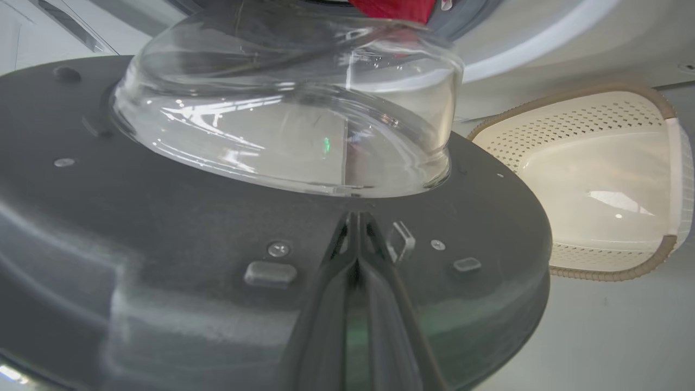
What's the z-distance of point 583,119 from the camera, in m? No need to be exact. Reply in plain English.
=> The estimated depth of point 583,119 from the camera is 0.34 m.
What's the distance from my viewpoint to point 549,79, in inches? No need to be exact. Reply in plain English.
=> The camera is separated from point 549,79 by 13 in.
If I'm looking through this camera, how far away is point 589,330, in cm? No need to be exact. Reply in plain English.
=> The z-distance from the camera to point 589,330 is 39 cm.
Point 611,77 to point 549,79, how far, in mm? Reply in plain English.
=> The Euclidean distance from point 611,77 to point 549,79 measures 62 mm.
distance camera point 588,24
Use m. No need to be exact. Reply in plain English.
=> Looking through the camera, point 588,24 is about 0.22 m away.
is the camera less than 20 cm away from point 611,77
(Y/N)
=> N.
